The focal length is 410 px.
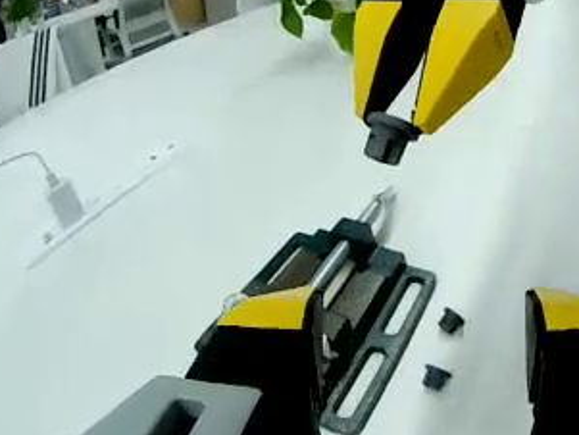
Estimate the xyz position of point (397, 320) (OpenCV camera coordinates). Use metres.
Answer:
(0.075, 0.078, 0.290)

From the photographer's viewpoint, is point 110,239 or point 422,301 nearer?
point 422,301

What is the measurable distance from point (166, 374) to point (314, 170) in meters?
0.287

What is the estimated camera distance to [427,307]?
294 millimetres

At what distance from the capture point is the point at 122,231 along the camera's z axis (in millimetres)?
442

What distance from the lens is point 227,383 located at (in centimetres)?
8.1

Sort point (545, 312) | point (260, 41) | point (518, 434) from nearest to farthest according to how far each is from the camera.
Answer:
point (545, 312) → point (518, 434) → point (260, 41)

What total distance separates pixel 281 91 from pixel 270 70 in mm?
133

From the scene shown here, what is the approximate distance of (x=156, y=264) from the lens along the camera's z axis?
1.283 feet

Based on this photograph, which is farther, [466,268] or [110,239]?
[110,239]

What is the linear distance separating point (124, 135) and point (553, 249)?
643 millimetres

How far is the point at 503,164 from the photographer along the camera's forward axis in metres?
0.408

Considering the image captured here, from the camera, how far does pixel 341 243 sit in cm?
31.3

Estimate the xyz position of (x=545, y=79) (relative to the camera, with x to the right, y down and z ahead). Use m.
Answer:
(0.433, -0.227, 0.566)

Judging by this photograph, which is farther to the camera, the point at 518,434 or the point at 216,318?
the point at 216,318

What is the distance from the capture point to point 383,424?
0.762ft

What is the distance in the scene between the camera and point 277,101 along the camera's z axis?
2.156 ft

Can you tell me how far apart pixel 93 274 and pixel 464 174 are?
1.361 ft

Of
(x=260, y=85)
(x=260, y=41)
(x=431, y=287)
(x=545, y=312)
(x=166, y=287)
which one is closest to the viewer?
(x=545, y=312)

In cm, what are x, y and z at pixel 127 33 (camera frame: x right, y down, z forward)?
(-140.1, -133.8, 289.4)

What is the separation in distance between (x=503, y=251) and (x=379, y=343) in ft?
0.460

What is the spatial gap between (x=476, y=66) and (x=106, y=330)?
35.2cm

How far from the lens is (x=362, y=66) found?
142 millimetres
